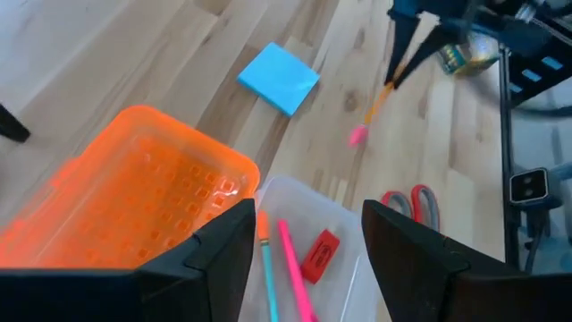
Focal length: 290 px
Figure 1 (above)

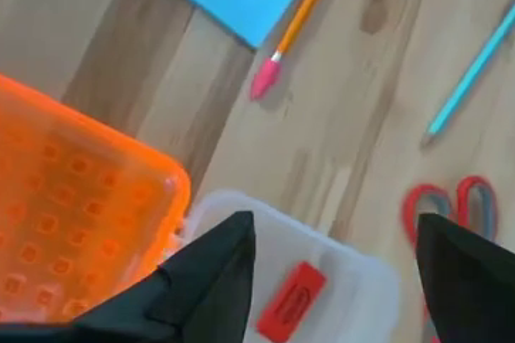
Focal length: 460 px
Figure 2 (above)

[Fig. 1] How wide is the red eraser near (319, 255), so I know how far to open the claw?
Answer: The estimated width of the red eraser near (319, 255) is 0.022 metres.
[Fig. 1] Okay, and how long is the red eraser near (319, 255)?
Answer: The true length of the red eraser near (319, 255), not its pixel size, is 0.050 metres.
